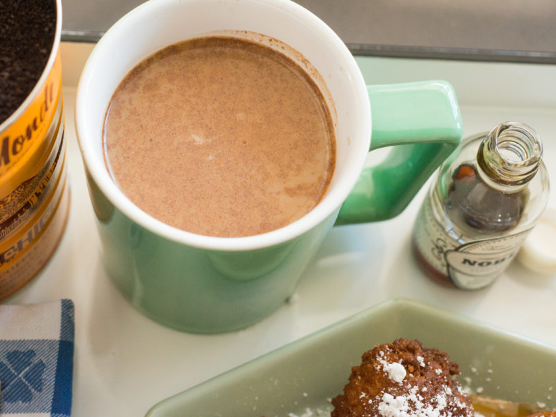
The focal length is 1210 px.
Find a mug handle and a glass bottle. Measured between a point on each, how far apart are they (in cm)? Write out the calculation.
Mug handle: at (410, 142), depth ≈ 37.6 cm
Glass bottle: at (481, 207), depth ≈ 40.3 cm
Offset in the image plane ≈ 3.7 cm
Depth offset = 40.3 − 37.6 = 2.7 cm
Straight-line distance = √(offset in the image plane² + depth offset²) = √(3.7² + 2.7²) = 4.6 cm
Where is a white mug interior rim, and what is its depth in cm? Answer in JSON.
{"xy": [172, 2], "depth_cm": 38.9}
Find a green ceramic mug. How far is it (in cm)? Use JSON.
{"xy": [283, 252], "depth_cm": 36.2}
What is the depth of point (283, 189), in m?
0.384
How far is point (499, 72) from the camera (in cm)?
46.1
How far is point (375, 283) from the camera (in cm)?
43.8
